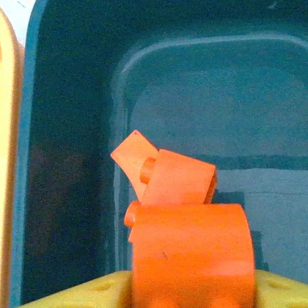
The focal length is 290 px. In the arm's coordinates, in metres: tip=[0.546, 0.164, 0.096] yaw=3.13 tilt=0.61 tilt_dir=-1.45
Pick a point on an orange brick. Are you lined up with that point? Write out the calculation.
Orange brick: pixel (191, 253)
Spot straight below the gripper: (189, 285)
Error right in the image ≈ 0.003 m
Error up in the image ≈ 0.012 m
Image right, in the arm's axes = (cos(yaw), sin(yaw)) = (cos(3.13), sin(3.13)) = (-1.000, 0.012)
Image up, in the arm's axes = (-sin(yaw), cos(yaw)) = (-0.012, -1.000)
Move = error right × image right + error up × image up = 0.003 × (-1.000, 0.012) + 0.012 × (-0.012, -1.000) = (-0.003, -0.012) m
New position = tip + move = (0.546, 0.164) + (-0.003, -0.012) = (0.543, 0.152) m
Distance to move = √((-0.003)² + (-0.012)²) = 0.012 m
Lined up (within 0.02 m)? 0.012 < 0.02, so yes
